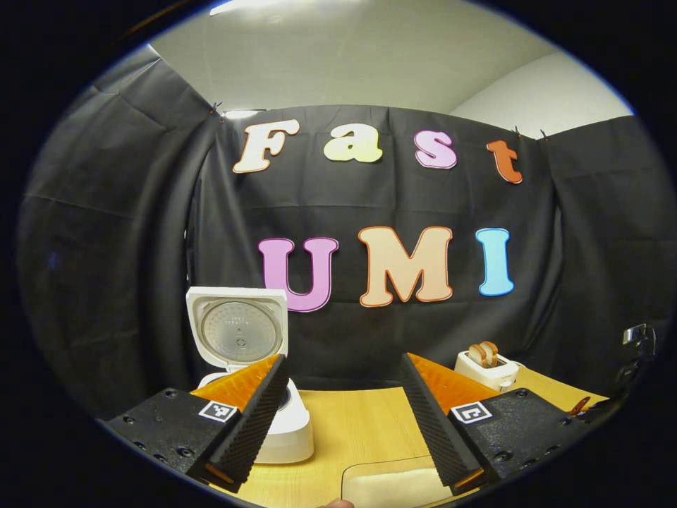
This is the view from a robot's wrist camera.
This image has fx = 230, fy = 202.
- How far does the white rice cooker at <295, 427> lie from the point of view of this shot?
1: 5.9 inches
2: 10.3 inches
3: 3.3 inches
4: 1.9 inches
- 2
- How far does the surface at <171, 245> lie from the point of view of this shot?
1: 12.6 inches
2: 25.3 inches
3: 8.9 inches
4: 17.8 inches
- 2
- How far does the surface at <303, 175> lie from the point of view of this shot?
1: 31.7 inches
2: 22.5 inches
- 1
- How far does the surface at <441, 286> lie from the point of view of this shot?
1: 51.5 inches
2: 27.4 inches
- 2
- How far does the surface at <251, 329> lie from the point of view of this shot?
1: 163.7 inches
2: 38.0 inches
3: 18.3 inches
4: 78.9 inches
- 3
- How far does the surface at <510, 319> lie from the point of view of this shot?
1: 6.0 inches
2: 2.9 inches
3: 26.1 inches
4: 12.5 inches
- 3
